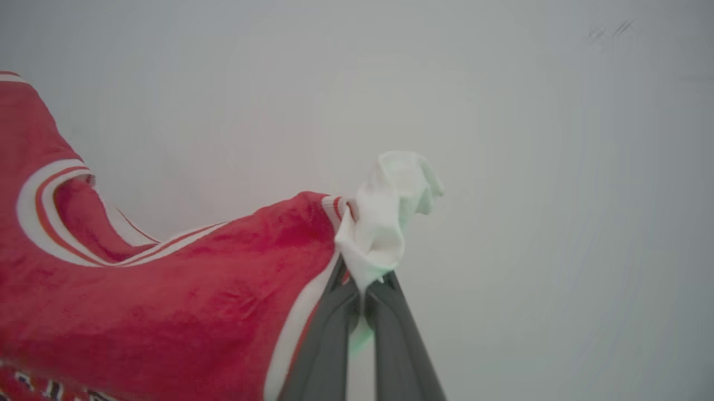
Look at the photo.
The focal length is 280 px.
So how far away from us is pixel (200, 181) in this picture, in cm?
32.9
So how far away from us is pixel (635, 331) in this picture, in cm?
24.7
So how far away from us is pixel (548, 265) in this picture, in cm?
26.0
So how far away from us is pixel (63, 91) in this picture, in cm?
36.7
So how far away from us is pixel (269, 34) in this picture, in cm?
31.1
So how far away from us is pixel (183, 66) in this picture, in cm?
33.0
